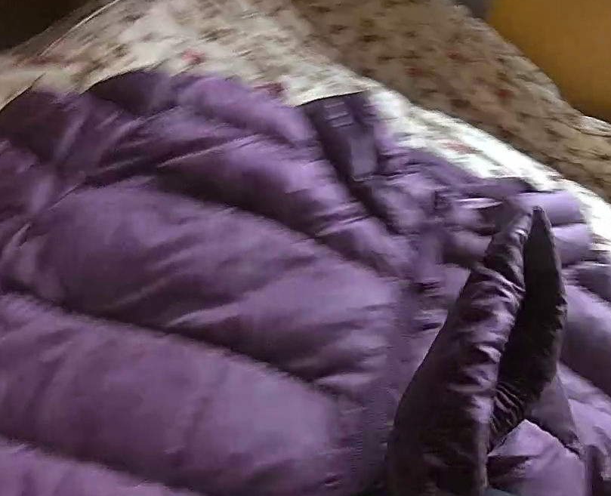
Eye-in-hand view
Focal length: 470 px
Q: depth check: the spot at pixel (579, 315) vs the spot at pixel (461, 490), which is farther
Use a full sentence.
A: Seen from the camera, of the spot at pixel (579, 315) and the spot at pixel (461, 490) the further one is the spot at pixel (579, 315).
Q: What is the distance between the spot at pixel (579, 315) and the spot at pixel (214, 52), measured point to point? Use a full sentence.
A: The distance of the spot at pixel (579, 315) from the spot at pixel (214, 52) is about 17.4 in.
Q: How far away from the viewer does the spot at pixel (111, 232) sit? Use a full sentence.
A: The spot at pixel (111, 232) is at a depth of 6.9 in.
